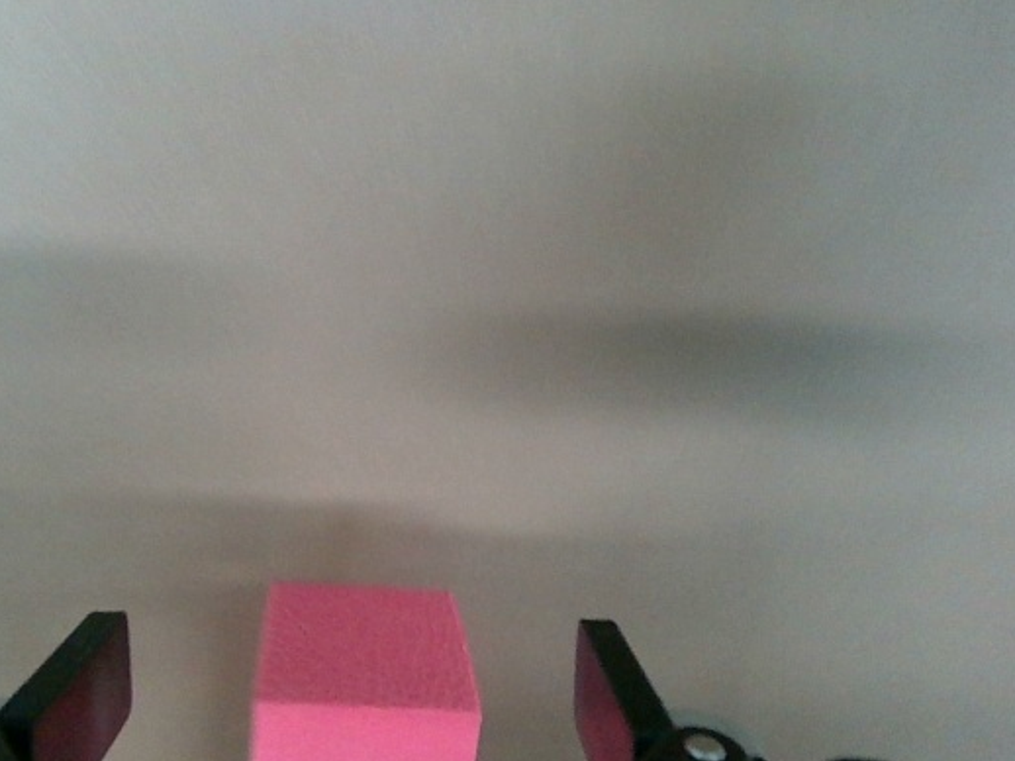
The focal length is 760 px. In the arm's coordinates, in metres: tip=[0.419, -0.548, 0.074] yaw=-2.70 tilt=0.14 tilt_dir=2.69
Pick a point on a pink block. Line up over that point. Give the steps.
Pink block: at (361, 712)
Where the gripper would land: (346, 513)
Gap right in the picture ~ 0.001 m
Gap up in the picture ~ -0.018 m
Picture right, in the arm's axes = (cos(yaw), sin(yaw)) = (cos(-2.70), sin(-2.70)) = (-0.904, -0.427)
Picture up, in the arm's axes = (-sin(yaw), cos(yaw)) = (0.427, -0.904)
Move = gap right * picture right + gap up * picture up = 0.001 * (-0.904, -0.427) + (-0.018) * (0.427, -0.904) = (-0.009, 0.016) m
Target = tip + move = (0.419, -0.548) + (-0.009, 0.016) = (0.410, -0.532) m
Length of the move = sqrt((-0.009)**2 + 0.016**2) = 0.018 m
Lined up before moving (within 0.02 m)? 0.018 < 0.02, so yes
